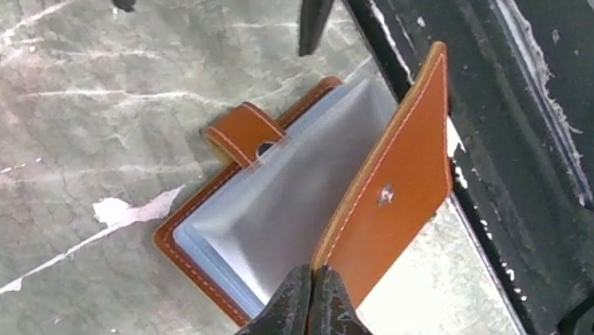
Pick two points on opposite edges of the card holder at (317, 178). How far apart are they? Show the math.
Physical span ≈ 11.3 cm
Edges: (159, 248), (447, 158)
Apparent span = √((447 − 159)² + (248 − 158)²) = 302 px
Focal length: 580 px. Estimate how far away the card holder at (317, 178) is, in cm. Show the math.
Distance from the camera = focal length × physical span / apparent span = 580 × 11.3 / 302 = 21.7 cm
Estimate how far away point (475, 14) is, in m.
0.28
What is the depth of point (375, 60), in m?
0.26
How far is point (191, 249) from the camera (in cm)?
20.7
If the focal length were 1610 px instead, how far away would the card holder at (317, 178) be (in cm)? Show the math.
Distance from the camera = focal length × physical span / apparent span = 1610 × 11.3 / 302 = 60.2 cm
